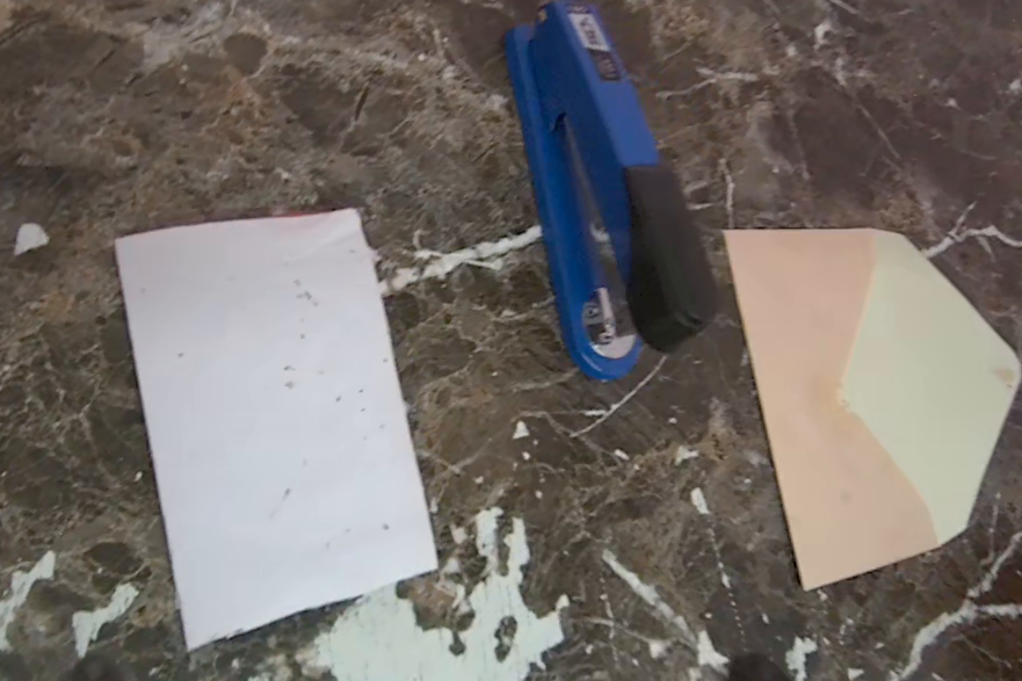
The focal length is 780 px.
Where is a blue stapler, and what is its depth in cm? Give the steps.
Pixel: (630, 272)
Opposite edges: (546, 6), (648, 340)
Size in pixels = √((648 - 546)² + (340 - 6)²) = 349 px
True size ≈ 14.1 cm
Depth = focal length · true size / size in pixels = 780 · 14.1 / 349 = 31.5 cm
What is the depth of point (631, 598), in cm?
31.5
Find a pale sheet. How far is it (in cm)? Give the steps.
Pixel: (290, 490)
Opposite edges: (149, 443), (401, 396)
Size in pixels = √((401 - 149)² + (443 - 396)²) = 256 px
True size ≈ 8.5 cm
Depth = focal length · true size / size in pixels = 780 · 8.5 / 256 = 25.9 cm
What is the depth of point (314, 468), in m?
0.260
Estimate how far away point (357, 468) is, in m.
0.265
